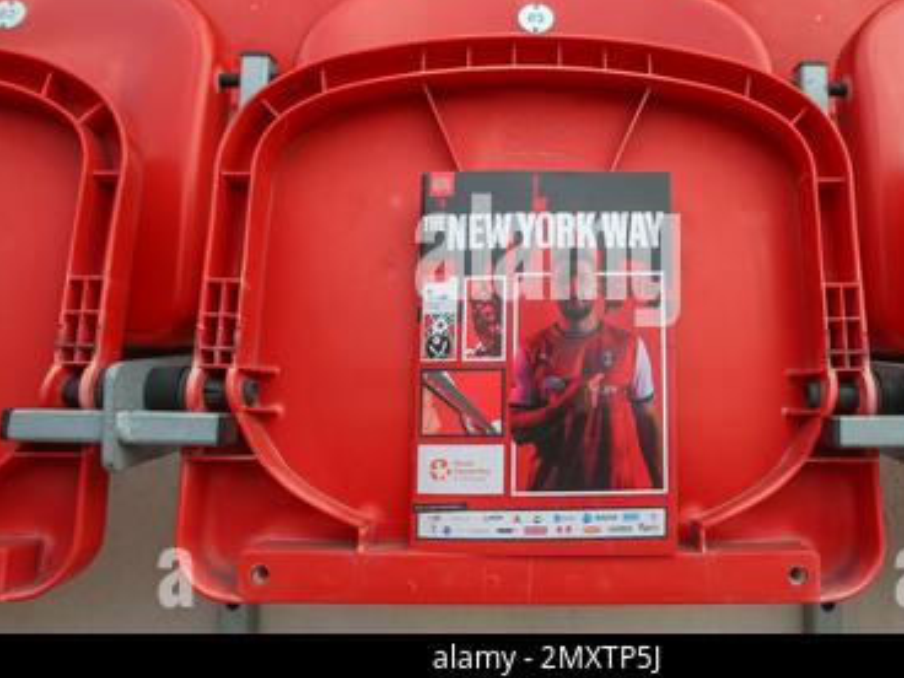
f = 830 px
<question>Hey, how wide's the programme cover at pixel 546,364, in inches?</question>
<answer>6.2in</answer>
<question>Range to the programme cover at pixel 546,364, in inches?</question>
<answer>20.5in</answer>
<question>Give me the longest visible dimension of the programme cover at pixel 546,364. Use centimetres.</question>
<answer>23.8cm</answer>
